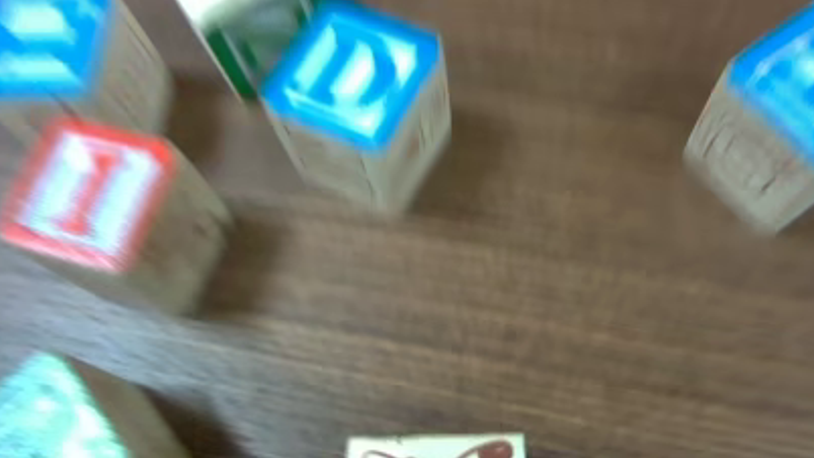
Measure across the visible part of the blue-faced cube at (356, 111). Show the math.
Physical size ≈ 4.1 cm
Edge pixels: (320, 184), (401, 22)
Size in pixels = √((401 − 320)² + (184 − 22)²) = 181 px
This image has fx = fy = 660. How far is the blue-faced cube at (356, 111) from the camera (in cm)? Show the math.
Distance from the camera = focal length × physical size / size in pixels = 660 × 4.1 / 181 = 15.0 cm
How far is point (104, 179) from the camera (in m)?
0.13
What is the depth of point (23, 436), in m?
0.12
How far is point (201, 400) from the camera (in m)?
0.15
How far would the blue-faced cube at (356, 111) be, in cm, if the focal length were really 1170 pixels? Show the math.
Distance from the camera = focal length × physical size / size in pixels = 1170 × 4.1 / 181 = 26.5 cm
